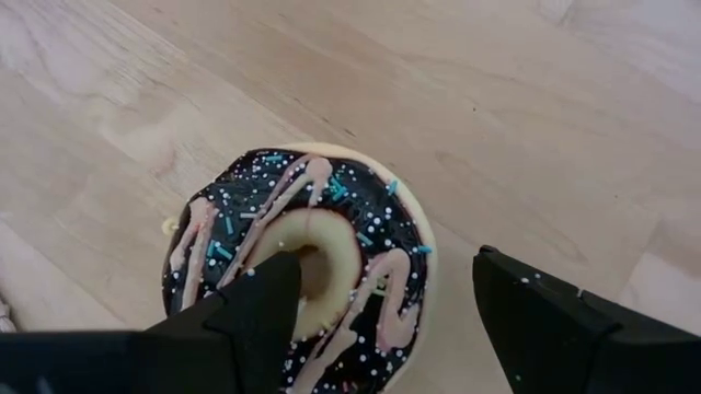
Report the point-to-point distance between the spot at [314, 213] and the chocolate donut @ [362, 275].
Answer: 2.1 centimetres.
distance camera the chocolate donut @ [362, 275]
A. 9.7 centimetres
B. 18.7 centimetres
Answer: A.
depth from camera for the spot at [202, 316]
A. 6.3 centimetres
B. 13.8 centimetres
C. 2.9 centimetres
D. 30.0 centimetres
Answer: A.
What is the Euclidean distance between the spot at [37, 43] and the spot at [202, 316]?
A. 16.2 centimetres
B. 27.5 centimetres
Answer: A.
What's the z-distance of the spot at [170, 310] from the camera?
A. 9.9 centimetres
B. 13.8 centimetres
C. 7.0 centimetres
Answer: A.
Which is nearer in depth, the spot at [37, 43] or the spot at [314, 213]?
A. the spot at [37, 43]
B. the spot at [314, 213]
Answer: B.
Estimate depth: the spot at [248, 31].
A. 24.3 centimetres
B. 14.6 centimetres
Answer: B.
